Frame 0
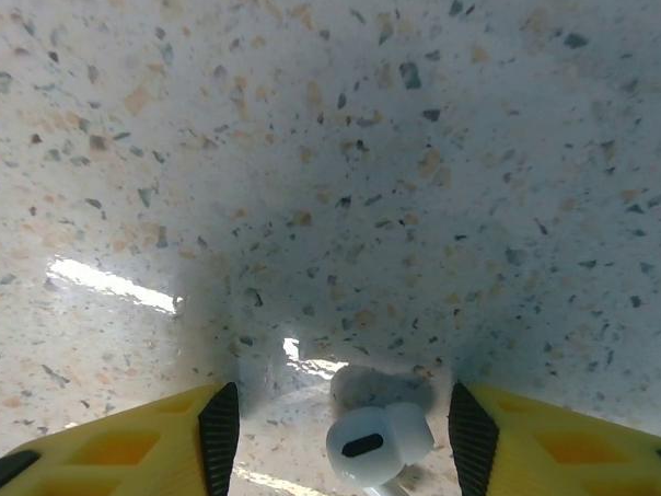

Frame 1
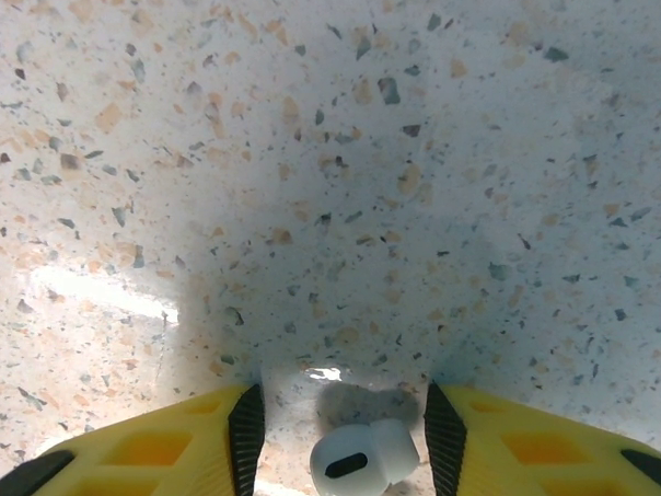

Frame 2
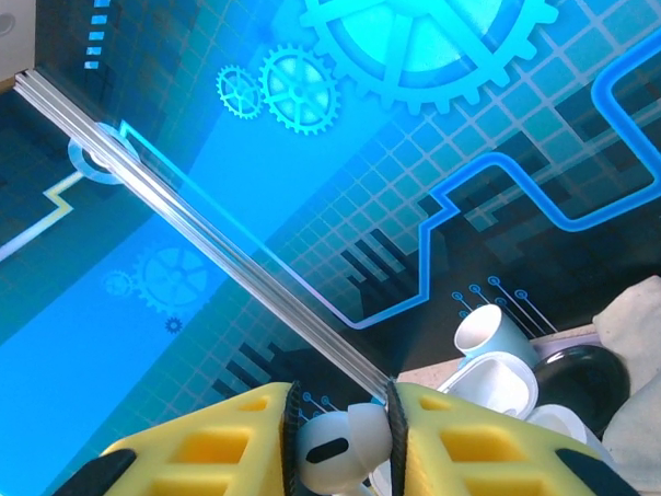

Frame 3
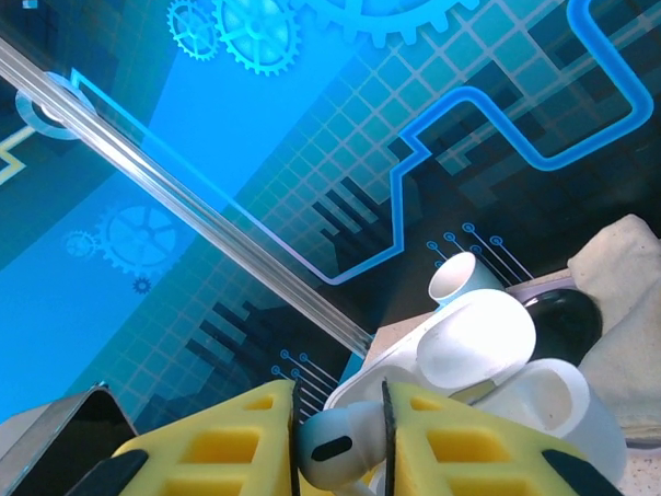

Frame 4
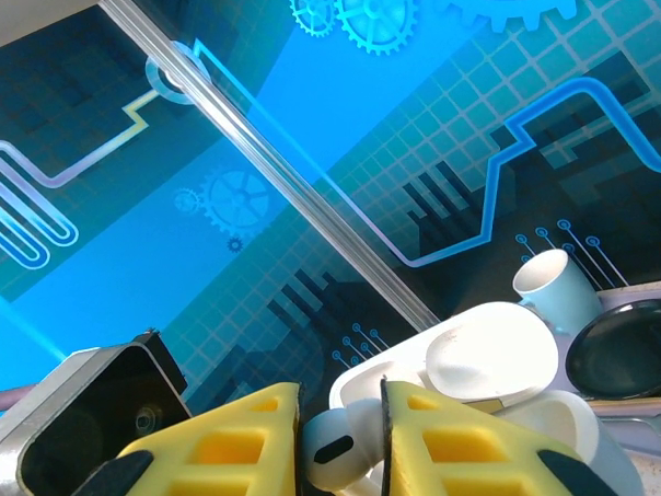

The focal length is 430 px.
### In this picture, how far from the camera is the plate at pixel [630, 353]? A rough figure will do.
Approximately 19 inches

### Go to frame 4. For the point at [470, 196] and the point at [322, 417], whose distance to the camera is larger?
The point at [470, 196]

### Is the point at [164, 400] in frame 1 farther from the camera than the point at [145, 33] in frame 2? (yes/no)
No

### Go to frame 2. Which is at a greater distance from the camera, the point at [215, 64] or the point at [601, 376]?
The point at [215, 64]

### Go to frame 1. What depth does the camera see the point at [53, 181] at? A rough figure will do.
Approximately 3 inches

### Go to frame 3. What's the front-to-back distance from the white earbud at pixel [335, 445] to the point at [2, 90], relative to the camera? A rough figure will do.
Approximately 26 inches

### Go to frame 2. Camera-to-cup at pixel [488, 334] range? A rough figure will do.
Approximately 24 inches

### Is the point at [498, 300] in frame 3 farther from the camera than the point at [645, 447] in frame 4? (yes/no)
No

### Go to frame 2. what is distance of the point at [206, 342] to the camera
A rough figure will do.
Approximately 32 inches

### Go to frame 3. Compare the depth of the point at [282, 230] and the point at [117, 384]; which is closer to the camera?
The point at [117, 384]

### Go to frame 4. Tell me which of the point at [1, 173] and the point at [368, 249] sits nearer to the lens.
The point at [1, 173]

